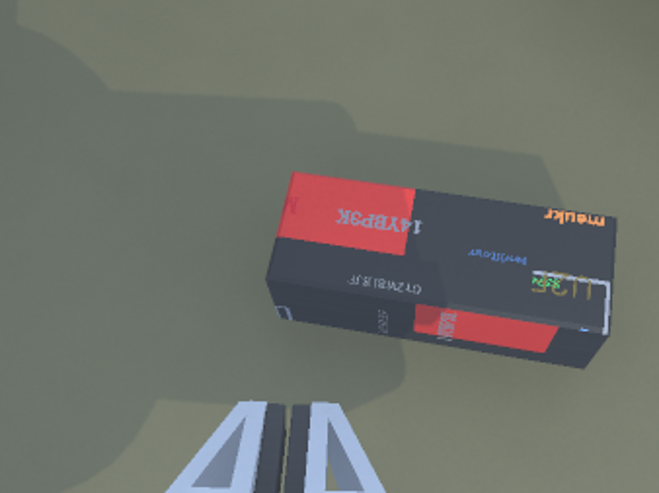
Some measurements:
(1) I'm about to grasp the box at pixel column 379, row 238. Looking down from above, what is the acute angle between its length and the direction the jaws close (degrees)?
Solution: 10
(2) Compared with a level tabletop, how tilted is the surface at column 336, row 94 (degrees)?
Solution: 0
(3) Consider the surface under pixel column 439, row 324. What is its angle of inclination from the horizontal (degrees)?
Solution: 90
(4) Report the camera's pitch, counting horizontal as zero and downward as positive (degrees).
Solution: 65
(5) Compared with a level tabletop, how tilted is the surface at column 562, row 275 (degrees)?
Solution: 0
